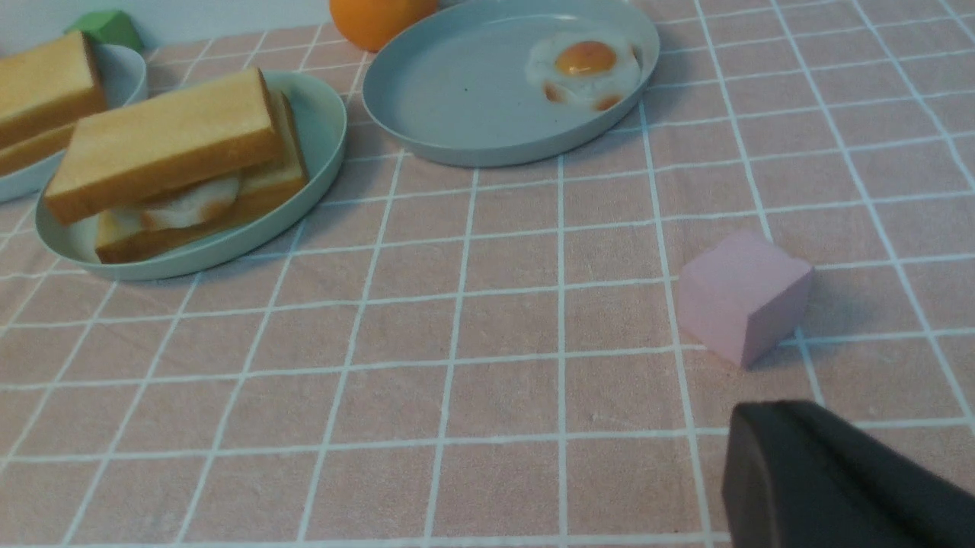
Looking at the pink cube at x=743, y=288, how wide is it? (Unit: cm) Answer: ~4.9 centimetres.
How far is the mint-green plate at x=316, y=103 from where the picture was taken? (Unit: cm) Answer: ~44.9 centimetres.
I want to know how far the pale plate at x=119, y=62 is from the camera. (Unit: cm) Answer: ~53.4 centimetres.
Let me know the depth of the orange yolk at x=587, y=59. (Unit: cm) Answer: ~43.7 centimetres.
